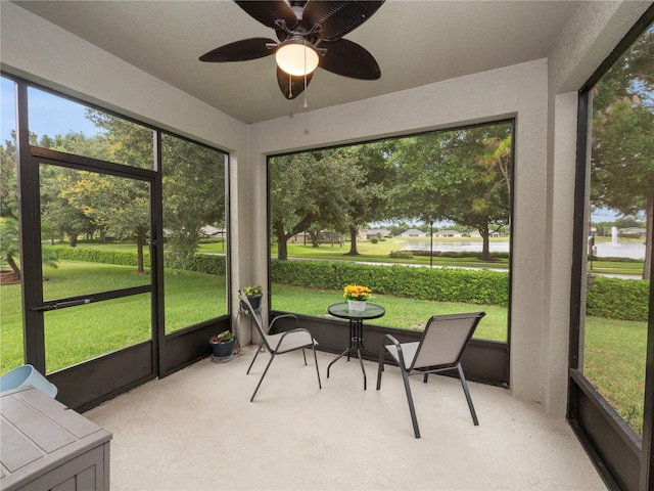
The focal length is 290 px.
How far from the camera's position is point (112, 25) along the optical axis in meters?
1.96

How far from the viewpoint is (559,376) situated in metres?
2.20

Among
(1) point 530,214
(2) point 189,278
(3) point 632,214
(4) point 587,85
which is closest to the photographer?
(3) point 632,214

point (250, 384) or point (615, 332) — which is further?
point (250, 384)

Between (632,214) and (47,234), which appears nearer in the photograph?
(632,214)

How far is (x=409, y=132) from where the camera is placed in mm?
2918

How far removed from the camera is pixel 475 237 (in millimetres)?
3391

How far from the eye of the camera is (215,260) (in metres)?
3.59

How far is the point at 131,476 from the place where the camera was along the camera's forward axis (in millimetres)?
1646

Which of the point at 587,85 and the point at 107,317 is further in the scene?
the point at 107,317

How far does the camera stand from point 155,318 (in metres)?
2.82

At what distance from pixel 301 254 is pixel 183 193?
1.79m

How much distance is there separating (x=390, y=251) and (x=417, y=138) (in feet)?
4.80

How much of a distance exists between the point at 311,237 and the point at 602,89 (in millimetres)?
3221

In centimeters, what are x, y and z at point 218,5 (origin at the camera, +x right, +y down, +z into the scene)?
(-69, -151, 180)

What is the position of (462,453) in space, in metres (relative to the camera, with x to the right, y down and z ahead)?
(0.86, 1.33, 1.82)

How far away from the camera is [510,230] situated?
8.75ft

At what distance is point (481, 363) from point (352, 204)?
8.08ft

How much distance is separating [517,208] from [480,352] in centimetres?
139

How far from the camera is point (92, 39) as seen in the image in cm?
212

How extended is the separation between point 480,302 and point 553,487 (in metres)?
2.14

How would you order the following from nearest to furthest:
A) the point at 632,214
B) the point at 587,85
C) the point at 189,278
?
the point at 632,214, the point at 587,85, the point at 189,278

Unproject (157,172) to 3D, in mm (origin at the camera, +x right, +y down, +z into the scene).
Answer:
(-1666, -720, 2814)
